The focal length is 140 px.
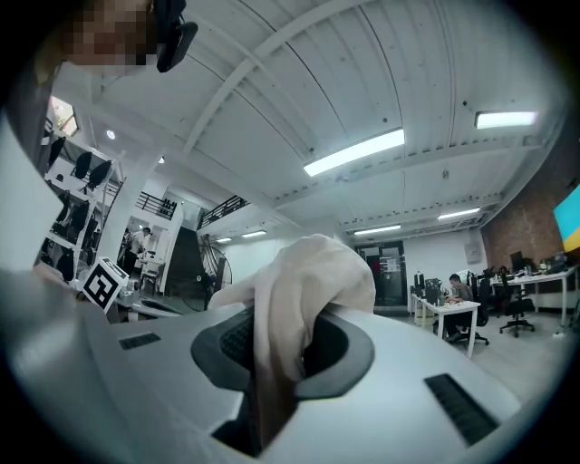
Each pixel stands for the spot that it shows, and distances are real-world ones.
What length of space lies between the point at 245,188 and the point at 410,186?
339.1 cm

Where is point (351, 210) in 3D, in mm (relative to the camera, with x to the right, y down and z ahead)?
(1577, -507, 3368)

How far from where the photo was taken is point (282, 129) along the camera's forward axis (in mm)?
1554

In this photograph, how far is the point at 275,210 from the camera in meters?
3.230

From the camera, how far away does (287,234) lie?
4.270 meters

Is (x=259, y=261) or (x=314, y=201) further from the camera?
(x=259, y=261)

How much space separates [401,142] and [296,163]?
1.504 m

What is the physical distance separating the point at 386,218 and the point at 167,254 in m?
5.963

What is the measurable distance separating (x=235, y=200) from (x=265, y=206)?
8.964ft

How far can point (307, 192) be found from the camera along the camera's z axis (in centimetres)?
263.7

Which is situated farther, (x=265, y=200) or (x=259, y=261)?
(x=259, y=261)

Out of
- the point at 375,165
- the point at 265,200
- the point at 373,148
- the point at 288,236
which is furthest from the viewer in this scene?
the point at 288,236

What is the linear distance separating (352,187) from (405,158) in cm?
109.7

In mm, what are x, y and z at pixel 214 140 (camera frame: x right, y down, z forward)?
(-1156, -1374, 1712)

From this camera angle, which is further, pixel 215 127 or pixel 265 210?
pixel 265 210

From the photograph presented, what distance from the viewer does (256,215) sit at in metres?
3.759

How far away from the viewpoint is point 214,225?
5.267 meters

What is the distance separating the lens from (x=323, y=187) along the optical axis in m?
2.430

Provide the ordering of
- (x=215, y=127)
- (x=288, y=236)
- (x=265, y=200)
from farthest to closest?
(x=288, y=236) → (x=265, y=200) → (x=215, y=127)

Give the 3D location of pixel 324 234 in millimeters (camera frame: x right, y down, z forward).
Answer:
(914, 107, 3560)

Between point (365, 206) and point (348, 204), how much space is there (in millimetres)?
458

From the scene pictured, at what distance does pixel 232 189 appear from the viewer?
251.0cm

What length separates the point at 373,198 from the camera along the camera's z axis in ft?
9.022
